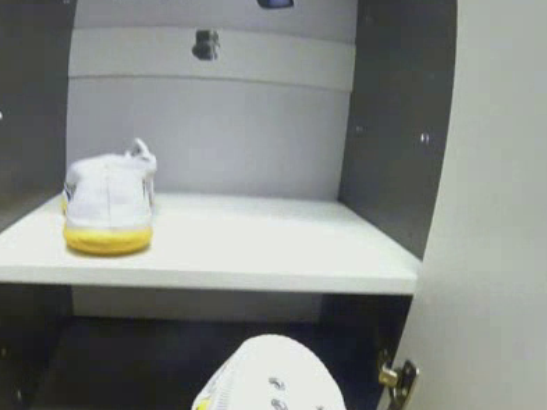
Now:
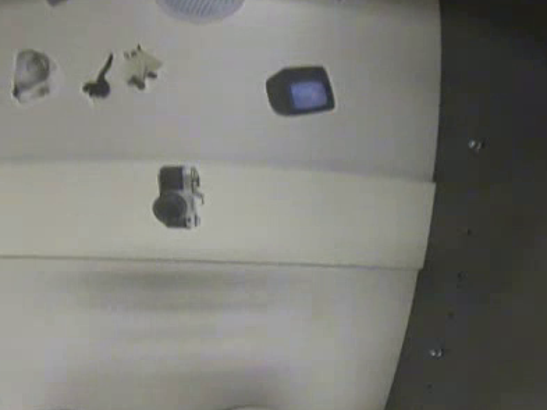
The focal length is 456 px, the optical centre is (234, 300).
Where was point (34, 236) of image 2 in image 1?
[121, 66]
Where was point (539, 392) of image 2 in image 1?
[403, 109]
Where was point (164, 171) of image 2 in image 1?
[199, 32]
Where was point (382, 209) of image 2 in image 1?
[324, 57]
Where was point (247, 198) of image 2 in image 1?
[245, 48]
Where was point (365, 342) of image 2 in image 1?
[319, 135]
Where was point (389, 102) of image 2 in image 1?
[326, 3]
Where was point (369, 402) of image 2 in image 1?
[327, 181]
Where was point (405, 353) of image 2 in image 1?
[346, 143]
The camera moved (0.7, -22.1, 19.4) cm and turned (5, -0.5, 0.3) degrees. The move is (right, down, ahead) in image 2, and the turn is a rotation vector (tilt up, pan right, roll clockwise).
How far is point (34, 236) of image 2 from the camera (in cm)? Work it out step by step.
In image 1: (121, 66)
Lens distortion: too large to triangulate
Depth by eye ≈ 28.6 cm
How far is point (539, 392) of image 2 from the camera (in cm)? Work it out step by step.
In image 1: (403, 109)
Lens distortion: too large to triangulate
Depth by eye ≈ 18.4 cm
